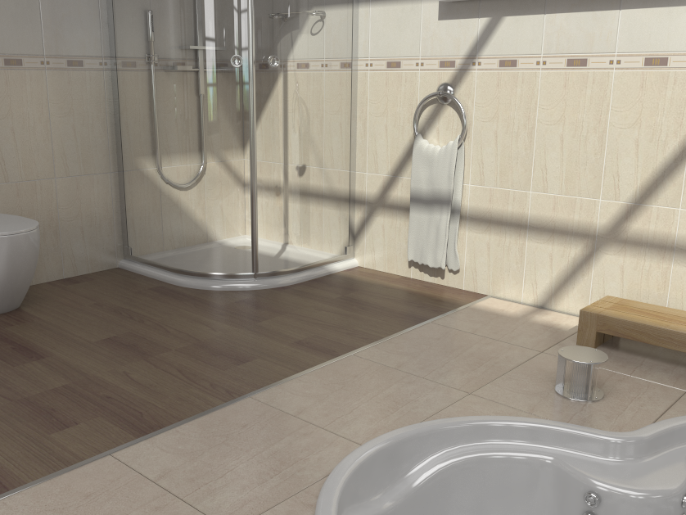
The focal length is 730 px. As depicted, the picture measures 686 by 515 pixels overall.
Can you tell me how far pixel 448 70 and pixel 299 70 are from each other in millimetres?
680

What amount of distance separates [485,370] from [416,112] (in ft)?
4.63

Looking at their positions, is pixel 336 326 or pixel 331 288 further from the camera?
pixel 331 288

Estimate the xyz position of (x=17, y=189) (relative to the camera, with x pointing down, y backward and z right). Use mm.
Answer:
(-315, -3319, -1510)

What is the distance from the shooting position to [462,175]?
3367mm

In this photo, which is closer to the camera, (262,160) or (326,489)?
(326,489)

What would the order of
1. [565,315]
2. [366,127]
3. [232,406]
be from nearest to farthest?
[232,406] → [565,315] → [366,127]

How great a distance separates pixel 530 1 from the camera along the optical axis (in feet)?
9.95

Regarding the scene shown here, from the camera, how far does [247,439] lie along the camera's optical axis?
200 cm

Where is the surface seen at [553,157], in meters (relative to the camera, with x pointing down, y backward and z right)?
(-0.42, -3.08, 0.88)

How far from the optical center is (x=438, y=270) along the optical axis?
11.7 feet

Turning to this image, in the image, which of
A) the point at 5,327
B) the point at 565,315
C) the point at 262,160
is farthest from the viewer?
the point at 262,160

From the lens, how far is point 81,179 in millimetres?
3557

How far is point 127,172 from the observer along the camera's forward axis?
12.0 feet

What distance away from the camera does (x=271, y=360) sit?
257 centimetres

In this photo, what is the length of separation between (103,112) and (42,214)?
1.95ft

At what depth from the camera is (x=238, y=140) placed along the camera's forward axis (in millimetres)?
3293

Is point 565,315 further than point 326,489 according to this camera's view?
Yes

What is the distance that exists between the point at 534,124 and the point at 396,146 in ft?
2.40

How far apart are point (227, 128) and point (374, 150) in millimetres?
798

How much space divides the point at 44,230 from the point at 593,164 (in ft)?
8.22

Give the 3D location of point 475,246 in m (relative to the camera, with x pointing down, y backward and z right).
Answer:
(-0.05, -3.40, 0.61)

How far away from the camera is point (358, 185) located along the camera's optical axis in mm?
3799
